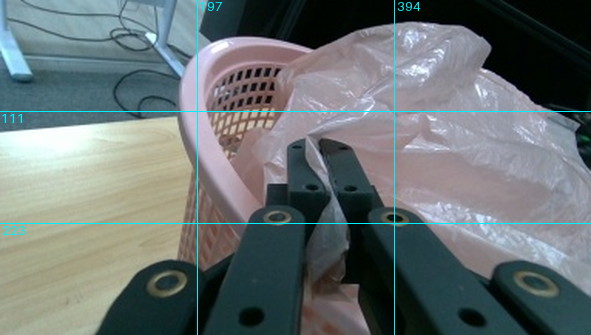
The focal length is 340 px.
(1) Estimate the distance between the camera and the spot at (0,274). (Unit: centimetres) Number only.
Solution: 28.9
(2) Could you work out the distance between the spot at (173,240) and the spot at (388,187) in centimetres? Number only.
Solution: 31.4
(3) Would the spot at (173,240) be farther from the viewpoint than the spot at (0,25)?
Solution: No.
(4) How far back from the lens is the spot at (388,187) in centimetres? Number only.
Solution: 14.6
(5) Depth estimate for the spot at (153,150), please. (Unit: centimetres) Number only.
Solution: 48.5
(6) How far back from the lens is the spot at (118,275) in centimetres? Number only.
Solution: 33.1
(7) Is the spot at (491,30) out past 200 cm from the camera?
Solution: No.
